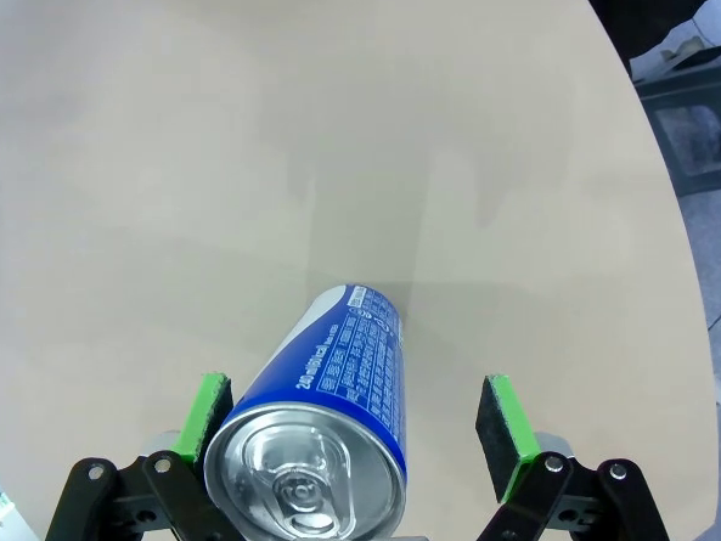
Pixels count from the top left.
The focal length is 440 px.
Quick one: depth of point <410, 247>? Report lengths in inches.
9 inches
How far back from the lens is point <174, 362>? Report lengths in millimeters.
241 millimeters
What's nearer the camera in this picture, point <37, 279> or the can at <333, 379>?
the can at <333, 379>
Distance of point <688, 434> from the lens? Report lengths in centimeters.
22 centimeters
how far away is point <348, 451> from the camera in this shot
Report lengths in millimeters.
100 millimeters
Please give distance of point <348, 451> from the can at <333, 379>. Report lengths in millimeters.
20 millimeters
